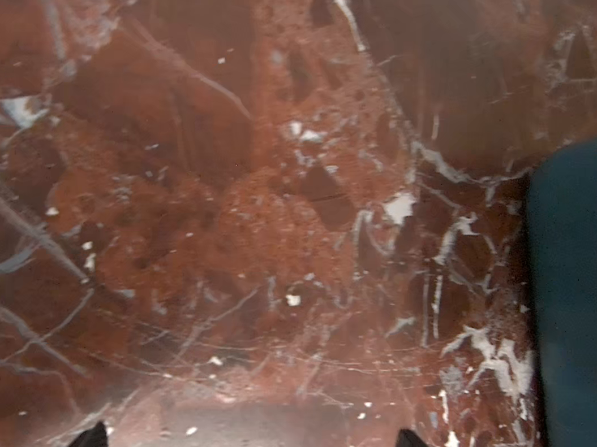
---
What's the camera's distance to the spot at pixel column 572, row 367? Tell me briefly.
That's 23.5 cm.
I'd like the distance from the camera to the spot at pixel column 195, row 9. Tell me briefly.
It's 15.4 cm away.
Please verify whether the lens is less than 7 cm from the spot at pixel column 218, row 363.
No.
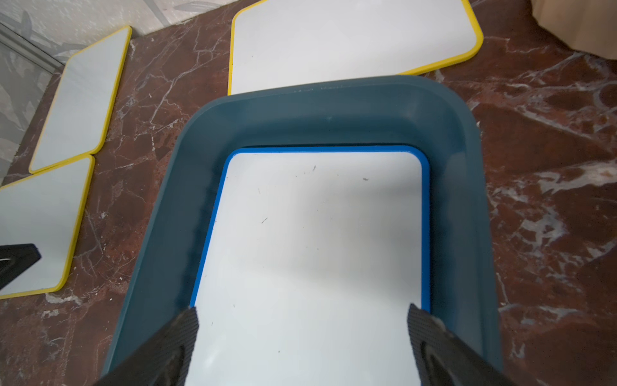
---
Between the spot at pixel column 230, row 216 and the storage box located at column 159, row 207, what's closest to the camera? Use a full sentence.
The closer one is the storage box located at column 159, row 207.
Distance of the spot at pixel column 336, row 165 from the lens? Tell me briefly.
Approximately 21.3 cm.
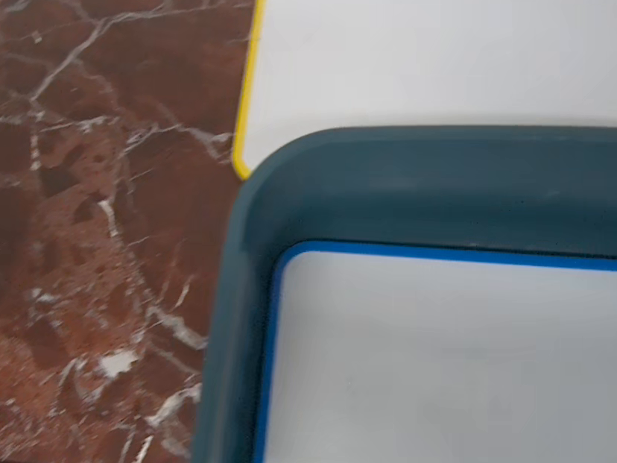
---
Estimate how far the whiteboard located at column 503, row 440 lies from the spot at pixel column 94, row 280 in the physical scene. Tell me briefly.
roughly 23.1 cm
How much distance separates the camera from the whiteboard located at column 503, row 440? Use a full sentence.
The camera is 23.8 cm from the whiteboard located at column 503, row 440.
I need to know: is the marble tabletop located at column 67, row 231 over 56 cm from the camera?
No.
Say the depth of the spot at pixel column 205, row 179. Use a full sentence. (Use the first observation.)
The camera is 15.1 cm from the spot at pixel column 205, row 179.
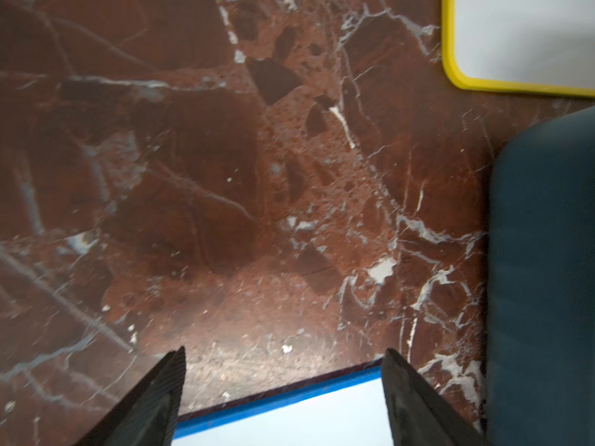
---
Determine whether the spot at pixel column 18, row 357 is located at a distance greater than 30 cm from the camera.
No.
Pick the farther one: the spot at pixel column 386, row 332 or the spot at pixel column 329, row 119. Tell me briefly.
The spot at pixel column 386, row 332.
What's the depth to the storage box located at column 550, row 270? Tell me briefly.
I'd estimate 16.0 cm.
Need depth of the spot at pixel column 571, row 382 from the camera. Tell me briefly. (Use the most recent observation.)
14.7 cm from the camera.
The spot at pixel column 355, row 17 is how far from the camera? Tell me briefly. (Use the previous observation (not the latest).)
I'd estimate 37.7 cm.
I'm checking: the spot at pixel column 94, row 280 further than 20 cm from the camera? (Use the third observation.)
Yes.
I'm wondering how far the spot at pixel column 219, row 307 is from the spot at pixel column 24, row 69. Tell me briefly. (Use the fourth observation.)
I'd say 13.9 cm.
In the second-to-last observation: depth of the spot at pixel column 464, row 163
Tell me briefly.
Estimated at 25.8 cm.
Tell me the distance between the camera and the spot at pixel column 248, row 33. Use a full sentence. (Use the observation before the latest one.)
The spot at pixel column 248, row 33 sits about 37.7 cm away.
